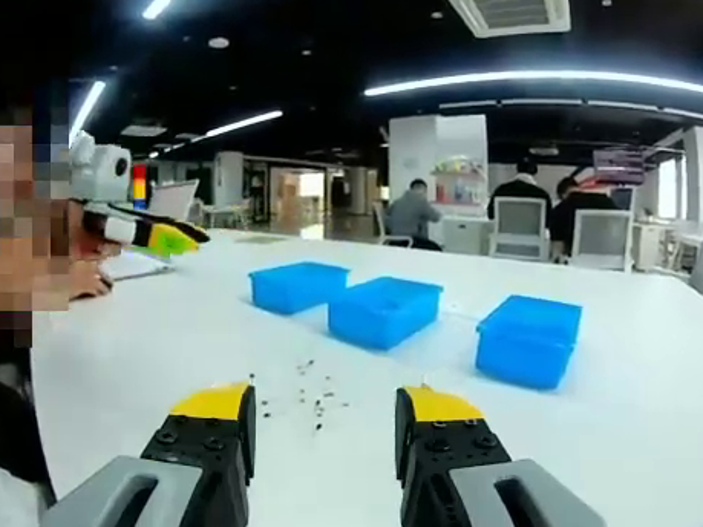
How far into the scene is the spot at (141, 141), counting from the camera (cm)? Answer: 442.5cm
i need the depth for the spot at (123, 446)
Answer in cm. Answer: 19.2cm
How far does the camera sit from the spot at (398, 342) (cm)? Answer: 44.5cm
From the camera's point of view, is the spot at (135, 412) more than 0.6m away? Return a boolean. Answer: false
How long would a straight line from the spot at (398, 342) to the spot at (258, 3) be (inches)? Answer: 115.4in
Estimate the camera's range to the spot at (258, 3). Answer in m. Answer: 2.022m
